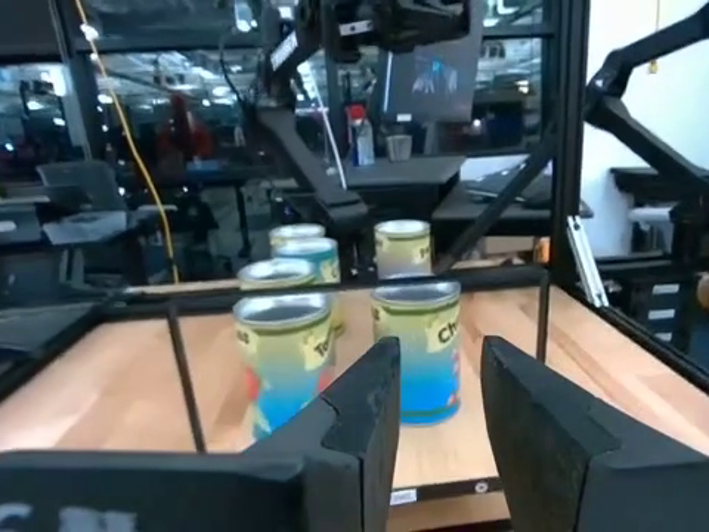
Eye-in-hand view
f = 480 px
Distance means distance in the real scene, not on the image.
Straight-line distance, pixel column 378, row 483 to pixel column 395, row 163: 1382 millimeters.
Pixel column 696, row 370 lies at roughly 464 millimeters from the camera.
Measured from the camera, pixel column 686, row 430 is 380 millimeters away.
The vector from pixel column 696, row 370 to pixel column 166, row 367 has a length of 588 millimeters.
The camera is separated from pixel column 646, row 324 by 760 millimeters.
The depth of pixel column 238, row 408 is 480 millimeters.
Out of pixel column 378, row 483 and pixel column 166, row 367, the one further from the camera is pixel column 166, row 367.
